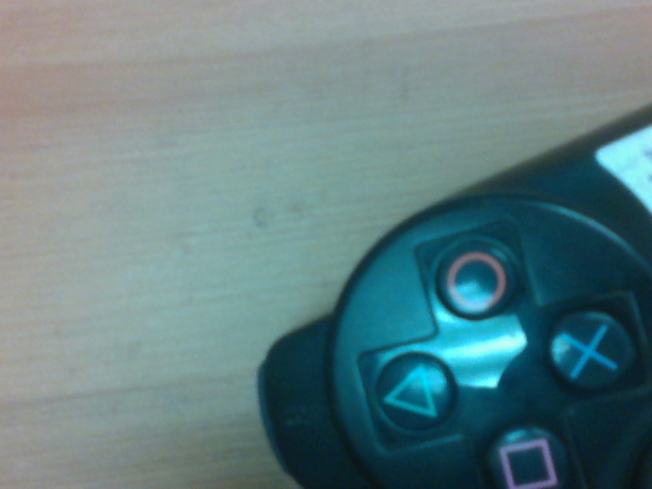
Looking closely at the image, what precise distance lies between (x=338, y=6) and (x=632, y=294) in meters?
0.08

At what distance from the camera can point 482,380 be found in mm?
103

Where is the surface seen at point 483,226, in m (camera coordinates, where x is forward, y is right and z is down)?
(0.105, 0.019, -0.002)

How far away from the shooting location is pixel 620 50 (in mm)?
149

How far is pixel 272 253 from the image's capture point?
5.83 inches

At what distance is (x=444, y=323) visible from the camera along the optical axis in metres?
0.10

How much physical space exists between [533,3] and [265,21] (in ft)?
0.15

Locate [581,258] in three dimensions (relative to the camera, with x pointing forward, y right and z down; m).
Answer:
(0.102, 0.030, 0.002)

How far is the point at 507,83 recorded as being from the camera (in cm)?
15.0

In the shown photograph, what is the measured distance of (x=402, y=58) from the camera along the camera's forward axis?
0.15 meters

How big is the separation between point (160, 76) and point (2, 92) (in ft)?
0.09

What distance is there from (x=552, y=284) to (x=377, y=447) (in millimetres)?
29

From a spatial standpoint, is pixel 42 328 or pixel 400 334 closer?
pixel 400 334

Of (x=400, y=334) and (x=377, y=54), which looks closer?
(x=400, y=334)

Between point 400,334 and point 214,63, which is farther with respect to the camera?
point 214,63

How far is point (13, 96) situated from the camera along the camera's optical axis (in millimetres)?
152

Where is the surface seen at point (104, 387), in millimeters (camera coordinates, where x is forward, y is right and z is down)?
(147, -36, 24)

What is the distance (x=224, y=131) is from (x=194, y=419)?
4.8cm

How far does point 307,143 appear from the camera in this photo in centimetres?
15.0

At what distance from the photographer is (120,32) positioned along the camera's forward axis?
0.15 metres

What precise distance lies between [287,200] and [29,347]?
0.05 m
